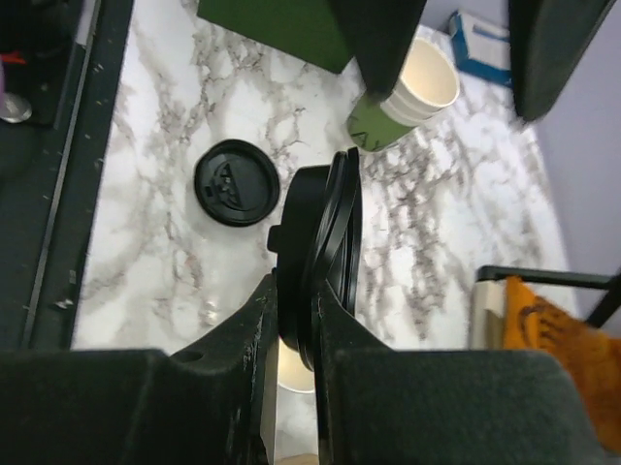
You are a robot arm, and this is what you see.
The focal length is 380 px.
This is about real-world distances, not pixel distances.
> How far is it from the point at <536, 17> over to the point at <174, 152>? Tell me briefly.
Roughly 38.4 cm in a straight line.
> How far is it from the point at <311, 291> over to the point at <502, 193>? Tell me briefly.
Roughly 59.5 cm in a straight line.
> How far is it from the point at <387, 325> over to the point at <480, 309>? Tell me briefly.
Roughly 14.0 cm in a straight line.
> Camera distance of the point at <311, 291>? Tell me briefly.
Maybe 13.3 cm.
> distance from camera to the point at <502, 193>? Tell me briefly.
63.0 cm, roughly.
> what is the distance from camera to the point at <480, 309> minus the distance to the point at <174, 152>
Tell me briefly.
Something like 8.7 cm.
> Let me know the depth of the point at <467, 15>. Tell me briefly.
69.5 cm or so.
